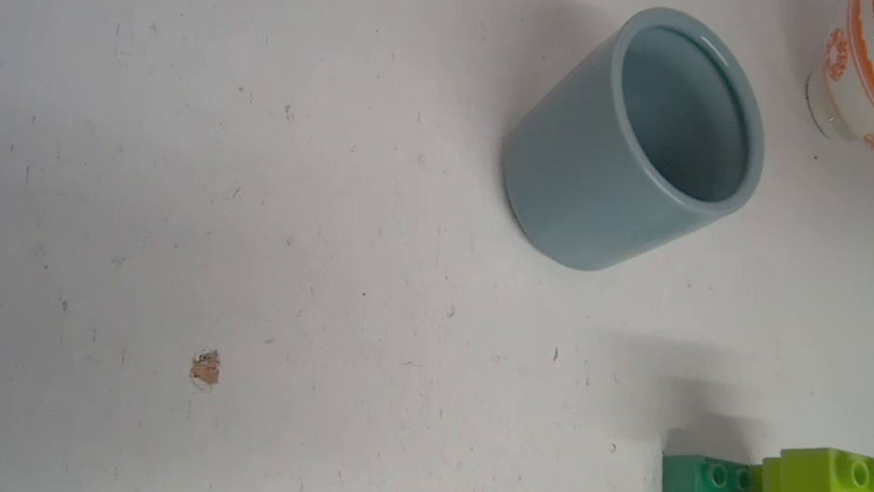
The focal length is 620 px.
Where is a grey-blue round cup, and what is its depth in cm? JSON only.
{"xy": [657, 77], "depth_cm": 25.6}
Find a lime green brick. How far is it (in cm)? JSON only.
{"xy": [825, 490], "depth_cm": 24.2}
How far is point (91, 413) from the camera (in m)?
0.20
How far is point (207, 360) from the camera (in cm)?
21.3
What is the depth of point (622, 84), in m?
0.26
